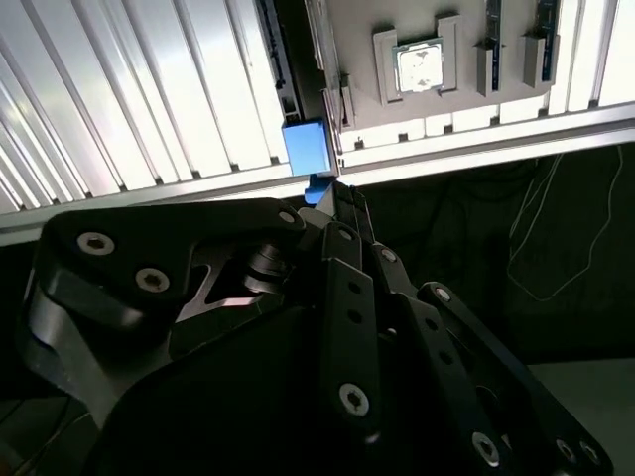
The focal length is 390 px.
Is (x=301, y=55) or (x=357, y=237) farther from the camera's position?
(x=301, y=55)

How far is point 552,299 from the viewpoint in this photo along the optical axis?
1533 millimetres

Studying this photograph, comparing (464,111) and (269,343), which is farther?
(464,111)

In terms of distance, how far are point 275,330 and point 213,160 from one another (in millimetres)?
319

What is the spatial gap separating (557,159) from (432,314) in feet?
4.492

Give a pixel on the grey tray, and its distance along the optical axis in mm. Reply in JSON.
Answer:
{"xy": [353, 25], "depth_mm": 299}

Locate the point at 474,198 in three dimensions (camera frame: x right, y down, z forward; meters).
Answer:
(0.528, -0.125, 1.304)

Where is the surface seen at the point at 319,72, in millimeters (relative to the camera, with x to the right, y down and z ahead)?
(2, -75, 179)

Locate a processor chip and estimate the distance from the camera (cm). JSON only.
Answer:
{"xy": [419, 68], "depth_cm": 30.2}

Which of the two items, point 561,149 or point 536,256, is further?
point 536,256

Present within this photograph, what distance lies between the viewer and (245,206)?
0.109 meters

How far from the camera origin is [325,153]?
196mm

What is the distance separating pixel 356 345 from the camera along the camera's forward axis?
77 mm

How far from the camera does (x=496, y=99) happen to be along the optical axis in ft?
1.062

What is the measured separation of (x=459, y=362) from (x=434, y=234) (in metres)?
1.350

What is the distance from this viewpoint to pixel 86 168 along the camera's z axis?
384 mm

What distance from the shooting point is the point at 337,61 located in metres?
0.303

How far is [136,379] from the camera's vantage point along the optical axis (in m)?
0.066

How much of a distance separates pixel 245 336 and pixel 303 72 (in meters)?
0.140
